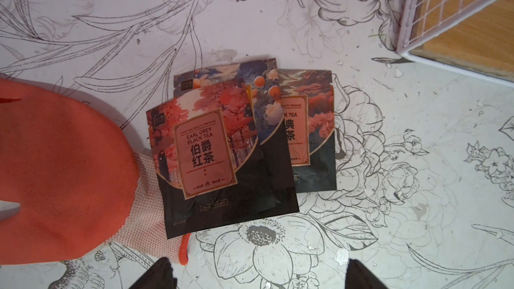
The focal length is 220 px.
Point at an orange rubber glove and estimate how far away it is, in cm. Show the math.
Pixel: (43, 176)
Opposite edges: (49, 90), (49, 261)
Apparent size = 261 - 90 = 171 px
Physical size: about 11.3 cm
Depth = focal length * physical size / apparent size = 220 * 11.3 / 171 = 14.5 cm
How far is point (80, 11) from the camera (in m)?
0.166
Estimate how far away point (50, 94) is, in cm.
15.5
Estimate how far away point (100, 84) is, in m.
0.166
